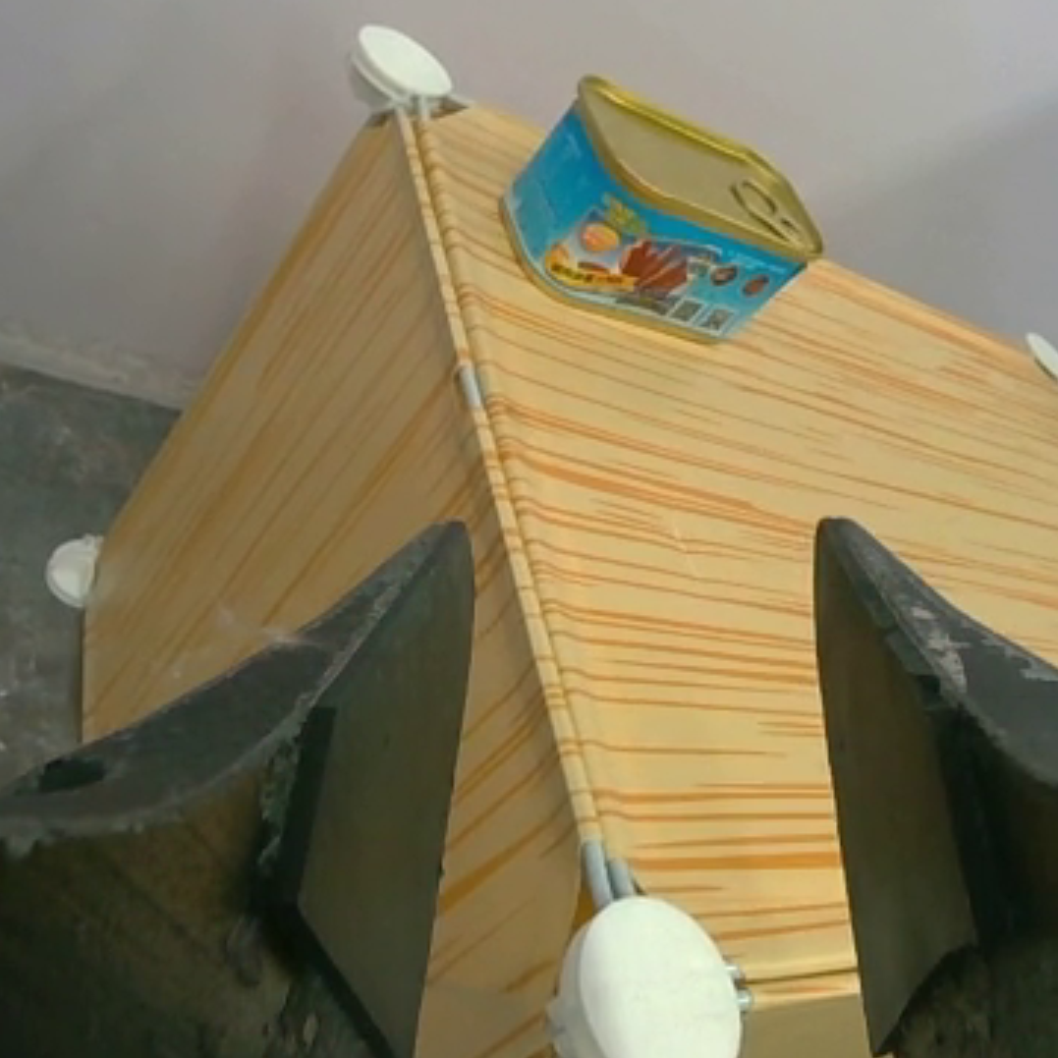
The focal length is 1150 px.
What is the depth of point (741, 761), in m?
0.270
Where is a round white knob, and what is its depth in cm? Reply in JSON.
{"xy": [643, 1015], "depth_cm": 19.7}
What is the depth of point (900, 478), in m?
0.431
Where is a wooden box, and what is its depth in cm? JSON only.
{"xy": [643, 478], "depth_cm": 32.4}
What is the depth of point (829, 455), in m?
0.409
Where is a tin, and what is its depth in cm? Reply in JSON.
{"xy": [643, 213], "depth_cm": 34.1}
